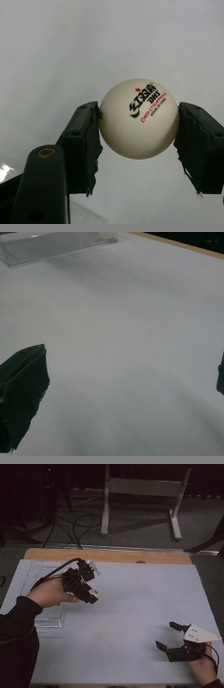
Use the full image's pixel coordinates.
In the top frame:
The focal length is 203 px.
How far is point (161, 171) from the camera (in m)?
0.254
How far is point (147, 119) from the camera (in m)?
0.091
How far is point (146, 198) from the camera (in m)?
0.249
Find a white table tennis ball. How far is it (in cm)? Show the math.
Location: (138, 119)
Edge pixels: (102, 118), (178, 118)
Apparent size = 178 - 102 = 76 px
True size ≈ 3.6 cm
Distance from the camera = focal length * true size / apparent size = 203 * 3.6 / 76 = 9.6 cm
